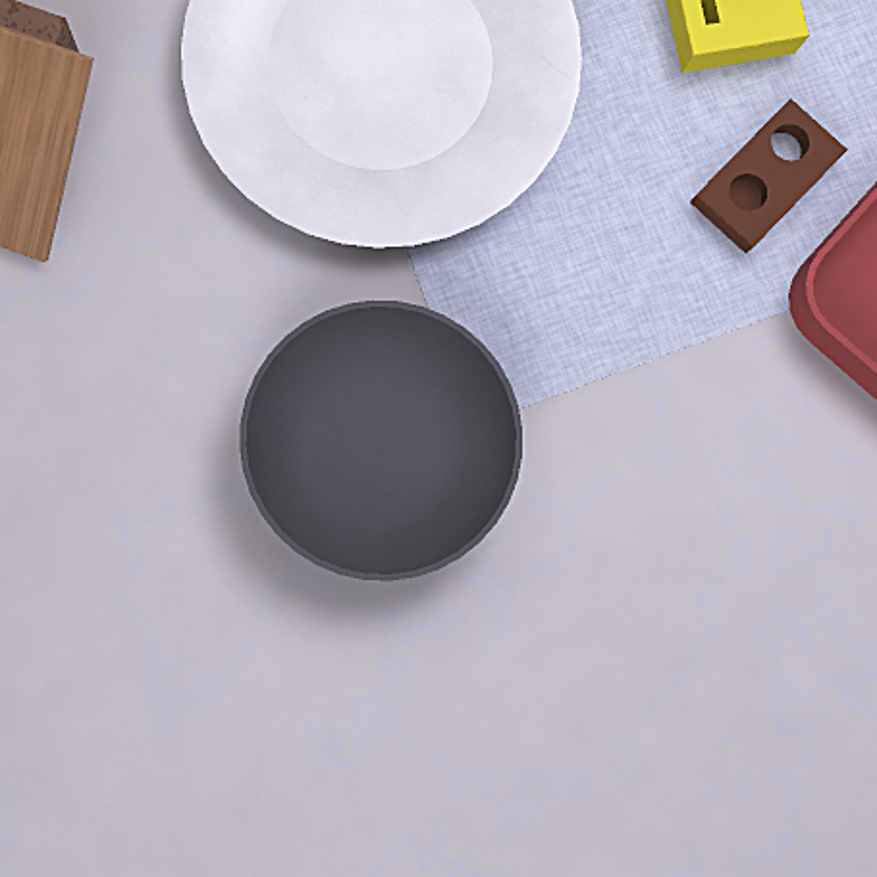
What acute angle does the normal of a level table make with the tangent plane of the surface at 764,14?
90 deg
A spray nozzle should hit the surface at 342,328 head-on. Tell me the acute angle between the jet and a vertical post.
56 deg
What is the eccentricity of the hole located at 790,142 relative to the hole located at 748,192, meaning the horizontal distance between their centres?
3.3 cm
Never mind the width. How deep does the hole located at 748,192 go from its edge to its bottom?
0.9 cm
